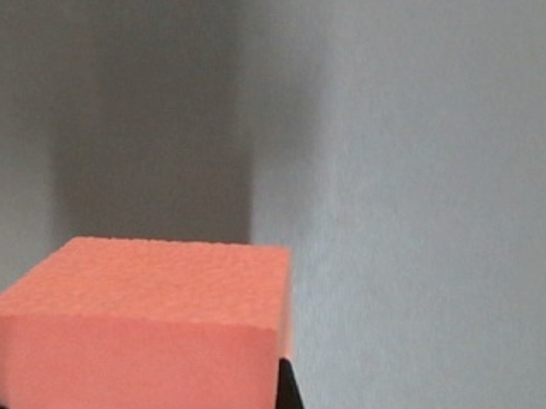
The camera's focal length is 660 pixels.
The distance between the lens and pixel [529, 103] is 245 millimeters.
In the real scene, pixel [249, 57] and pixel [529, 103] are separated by 101 millimeters, point to point.
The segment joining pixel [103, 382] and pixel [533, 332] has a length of 187 millimeters.
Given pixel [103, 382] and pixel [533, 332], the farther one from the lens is pixel [533, 332].
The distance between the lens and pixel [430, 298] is 254 millimeters.
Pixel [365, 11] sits 235 millimeters from the camera.
